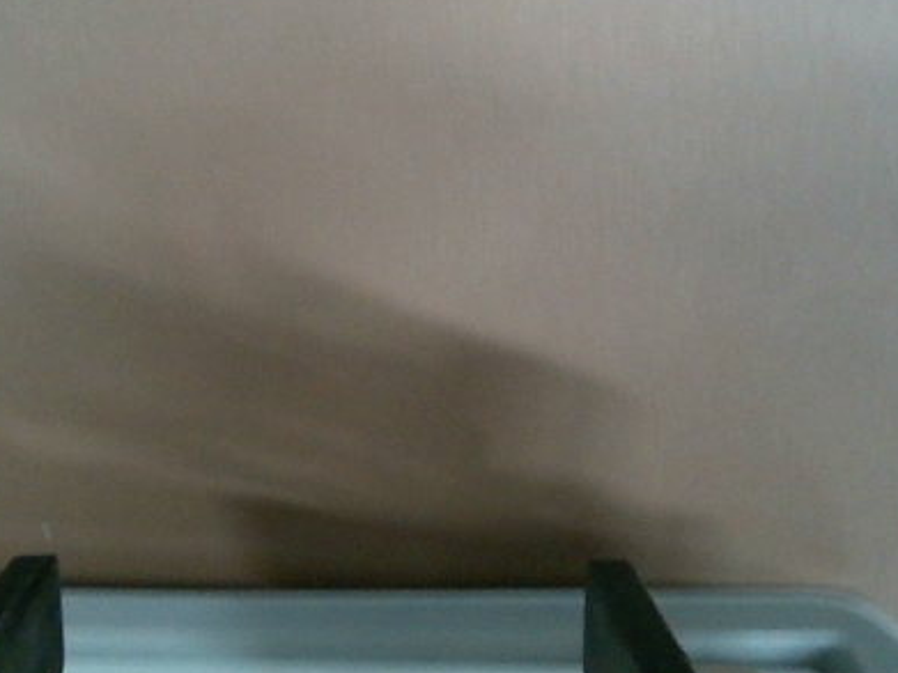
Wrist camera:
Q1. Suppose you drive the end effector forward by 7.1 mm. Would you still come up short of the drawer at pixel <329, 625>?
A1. Yes.

